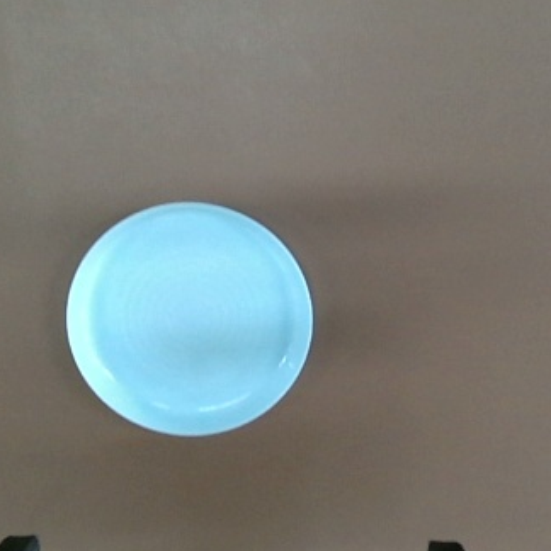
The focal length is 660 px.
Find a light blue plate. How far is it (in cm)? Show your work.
Location: (189, 306)
Edge pixels: (67, 318), (312, 318)
Size in pixels = 312 - 67 = 245 px
True size ≈ 18.6 cm
Depth = focal length * true size / size in pixels = 660 * 18.6 / 245 = 50.1 cm
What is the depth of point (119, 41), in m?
0.455
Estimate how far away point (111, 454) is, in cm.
54.6
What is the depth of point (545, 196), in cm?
51.8
